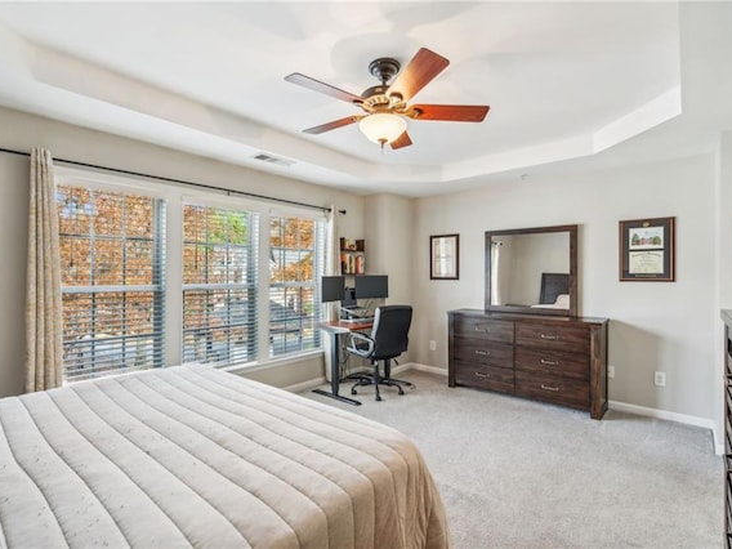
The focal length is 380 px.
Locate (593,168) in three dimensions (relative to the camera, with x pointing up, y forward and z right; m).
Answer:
(1.08, 3.93, 2.31)

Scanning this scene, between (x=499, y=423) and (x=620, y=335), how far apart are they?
159cm

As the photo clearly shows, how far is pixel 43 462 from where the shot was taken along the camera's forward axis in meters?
1.30

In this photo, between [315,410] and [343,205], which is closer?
[315,410]

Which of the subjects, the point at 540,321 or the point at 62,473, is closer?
the point at 62,473

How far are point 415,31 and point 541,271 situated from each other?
10.3 feet

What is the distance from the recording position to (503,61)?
231 cm

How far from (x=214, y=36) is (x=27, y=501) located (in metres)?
2.18

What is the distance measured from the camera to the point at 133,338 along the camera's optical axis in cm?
312

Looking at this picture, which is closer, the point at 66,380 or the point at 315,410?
the point at 315,410

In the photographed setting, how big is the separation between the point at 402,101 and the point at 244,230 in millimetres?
2397

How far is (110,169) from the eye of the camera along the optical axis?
2943 mm

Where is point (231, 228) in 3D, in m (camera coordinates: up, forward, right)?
(0.47, 3.85, -1.38)

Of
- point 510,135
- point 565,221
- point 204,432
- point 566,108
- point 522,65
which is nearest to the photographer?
point 204,432

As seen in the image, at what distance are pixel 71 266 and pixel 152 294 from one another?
2.09 feet

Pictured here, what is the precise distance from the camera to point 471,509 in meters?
2.21

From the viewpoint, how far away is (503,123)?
3.23 m

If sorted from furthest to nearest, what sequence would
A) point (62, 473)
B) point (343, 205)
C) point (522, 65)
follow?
1. point (343, 205)
2. point (522, 65)
3. point (62, 473)

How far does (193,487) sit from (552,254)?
4.15 m

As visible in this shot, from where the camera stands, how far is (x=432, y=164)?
4466mm

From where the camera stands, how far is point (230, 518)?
3.30 feet

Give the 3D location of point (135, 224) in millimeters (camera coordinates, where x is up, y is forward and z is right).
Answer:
(420, 3172, -1948)

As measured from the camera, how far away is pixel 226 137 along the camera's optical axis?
3049 mm
